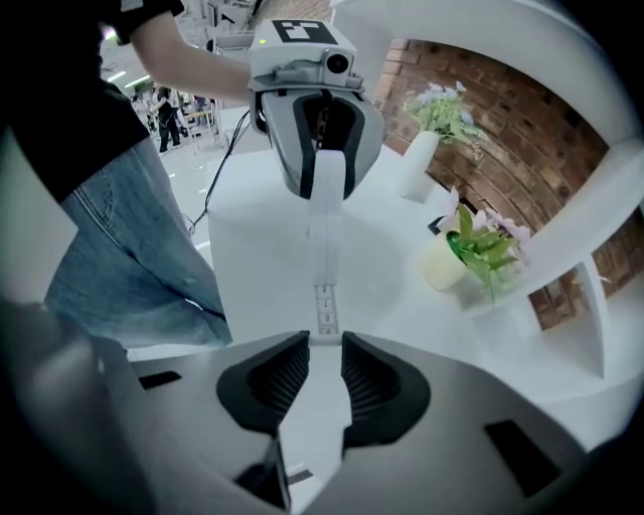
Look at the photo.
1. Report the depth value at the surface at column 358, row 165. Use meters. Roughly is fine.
0.08 m.
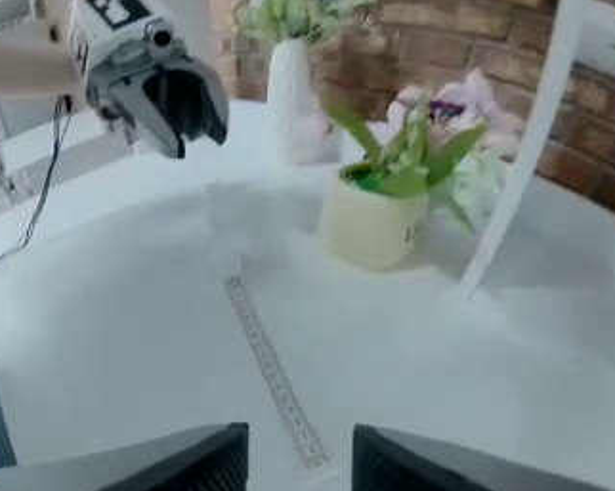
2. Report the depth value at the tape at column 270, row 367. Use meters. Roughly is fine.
0.20 m.
